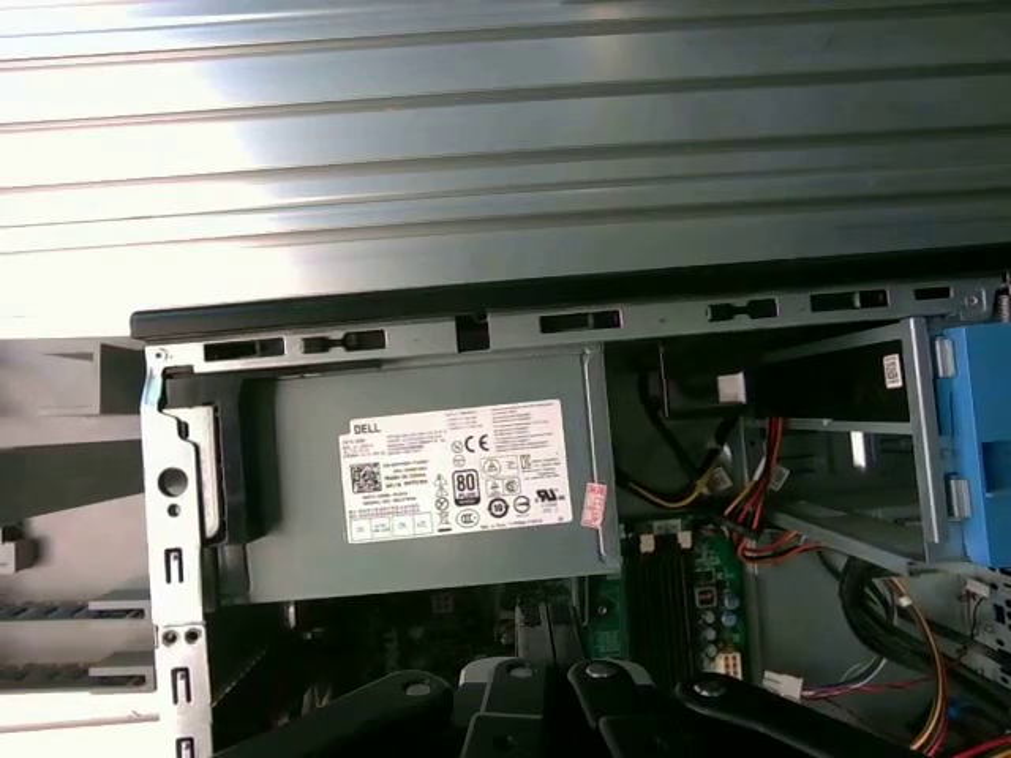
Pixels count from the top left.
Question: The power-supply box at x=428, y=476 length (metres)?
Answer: About 0.116 m.

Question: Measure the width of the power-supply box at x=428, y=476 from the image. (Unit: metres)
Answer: I'd estimate 0.077 m.

